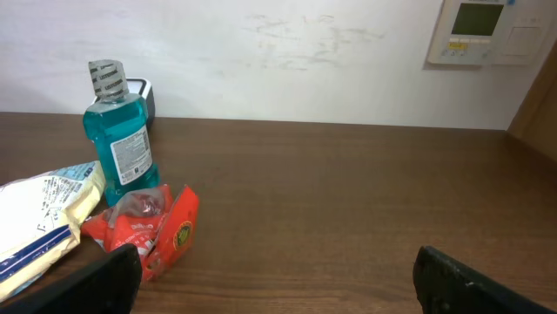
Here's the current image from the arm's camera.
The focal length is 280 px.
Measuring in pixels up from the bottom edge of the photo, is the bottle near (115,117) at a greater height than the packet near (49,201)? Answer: yes
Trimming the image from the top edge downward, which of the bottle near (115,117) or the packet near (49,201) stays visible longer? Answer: the packet
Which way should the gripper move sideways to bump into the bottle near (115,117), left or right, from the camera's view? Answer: left
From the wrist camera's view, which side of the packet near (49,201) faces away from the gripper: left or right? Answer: left
